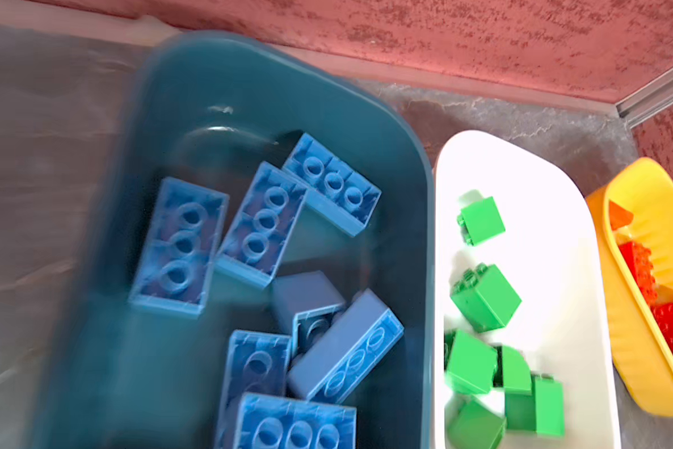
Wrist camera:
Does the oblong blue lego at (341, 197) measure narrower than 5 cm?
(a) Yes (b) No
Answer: a
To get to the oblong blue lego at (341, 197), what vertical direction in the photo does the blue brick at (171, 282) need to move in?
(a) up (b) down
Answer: a
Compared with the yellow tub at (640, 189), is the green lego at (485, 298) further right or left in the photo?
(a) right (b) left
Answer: b
